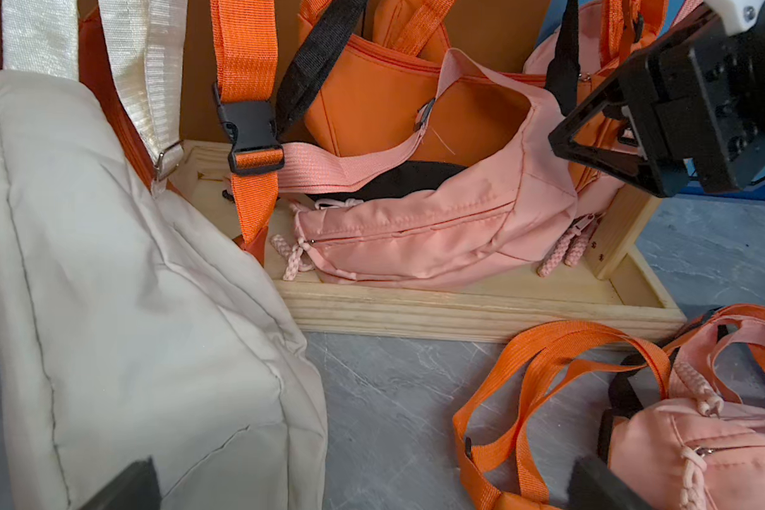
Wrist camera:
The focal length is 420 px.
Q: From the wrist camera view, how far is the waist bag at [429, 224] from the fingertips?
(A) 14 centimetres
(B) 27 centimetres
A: (B) 27 centimetres
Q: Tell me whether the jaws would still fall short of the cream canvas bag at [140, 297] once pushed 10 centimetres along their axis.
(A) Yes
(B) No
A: (B) No
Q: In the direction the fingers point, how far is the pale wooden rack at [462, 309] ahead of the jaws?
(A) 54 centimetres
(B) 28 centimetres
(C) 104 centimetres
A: (B) 28 centimetres
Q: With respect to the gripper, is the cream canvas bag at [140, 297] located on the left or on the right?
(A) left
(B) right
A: (A) left
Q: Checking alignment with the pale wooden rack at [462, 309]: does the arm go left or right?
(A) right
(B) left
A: (A) right
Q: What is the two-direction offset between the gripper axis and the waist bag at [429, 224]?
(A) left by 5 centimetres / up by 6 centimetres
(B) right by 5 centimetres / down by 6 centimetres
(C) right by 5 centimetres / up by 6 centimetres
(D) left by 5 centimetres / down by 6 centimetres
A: (B) right by 5 centimetres / down by 6 centimetres
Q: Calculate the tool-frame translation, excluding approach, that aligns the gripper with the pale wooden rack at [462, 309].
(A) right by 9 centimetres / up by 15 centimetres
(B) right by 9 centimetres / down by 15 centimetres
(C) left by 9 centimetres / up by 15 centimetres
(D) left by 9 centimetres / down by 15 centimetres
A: (B) right by 9 centimetres / down by 15 centimetres
